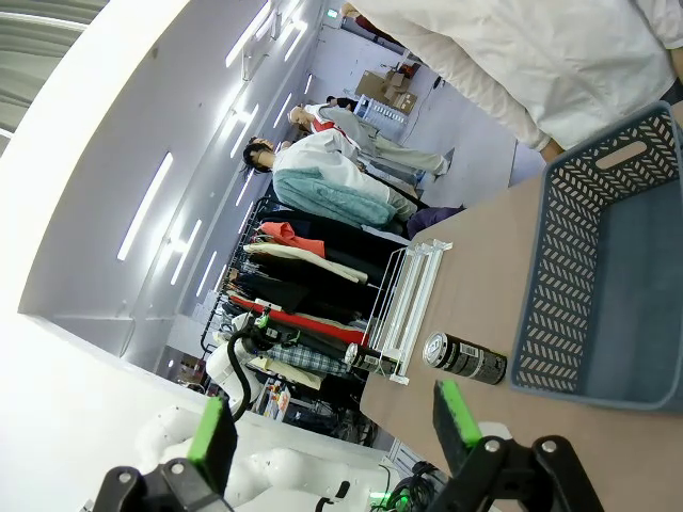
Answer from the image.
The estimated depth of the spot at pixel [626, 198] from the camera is 0.43 meters.
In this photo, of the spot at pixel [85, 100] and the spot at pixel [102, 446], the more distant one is the spot at pixel [85, 100].
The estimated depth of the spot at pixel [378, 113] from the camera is 4.65 meters.
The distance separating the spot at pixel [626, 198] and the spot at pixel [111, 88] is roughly 2.13 meters.
